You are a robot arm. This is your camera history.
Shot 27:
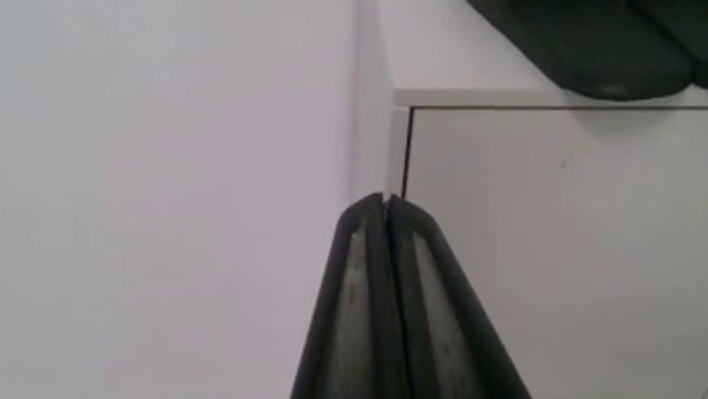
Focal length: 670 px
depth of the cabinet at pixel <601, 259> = 321 millimetres
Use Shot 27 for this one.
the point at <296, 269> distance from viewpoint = 620 millimetres
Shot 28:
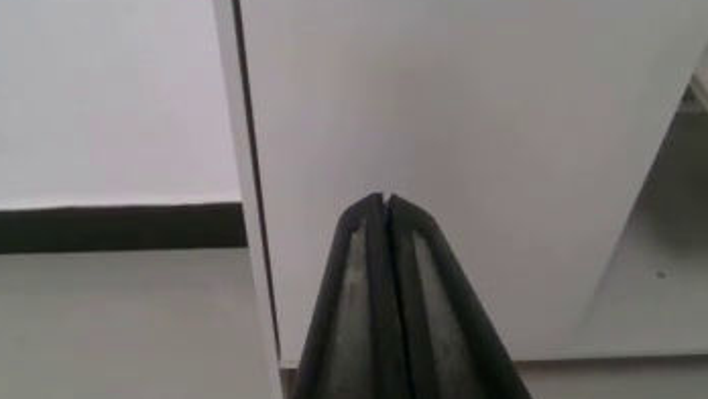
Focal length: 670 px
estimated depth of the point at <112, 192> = 593 millimetres
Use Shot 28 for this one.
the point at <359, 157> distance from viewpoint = 308 millimetres
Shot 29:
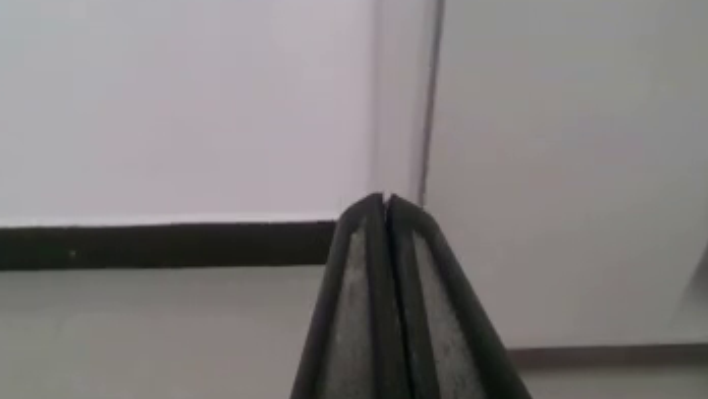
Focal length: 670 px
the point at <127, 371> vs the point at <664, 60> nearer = the point at <664, 60>
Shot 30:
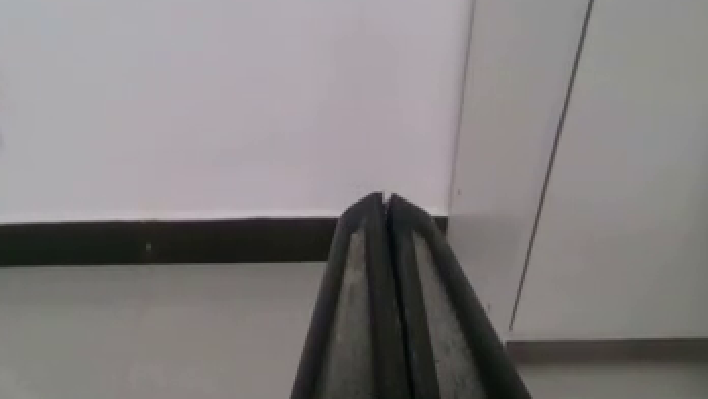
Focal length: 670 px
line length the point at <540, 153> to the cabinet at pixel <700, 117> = 92 millimetres
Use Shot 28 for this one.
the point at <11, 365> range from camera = 554 millimetres
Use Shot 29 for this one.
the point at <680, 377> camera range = 619 millimetres
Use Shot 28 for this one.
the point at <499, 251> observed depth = 359 millimetres
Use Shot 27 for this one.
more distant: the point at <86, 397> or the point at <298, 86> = the point at <86, 397>
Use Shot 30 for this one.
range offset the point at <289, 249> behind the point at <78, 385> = 103 millimetres
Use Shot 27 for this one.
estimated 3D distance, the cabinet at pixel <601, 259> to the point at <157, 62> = 342 millimetres
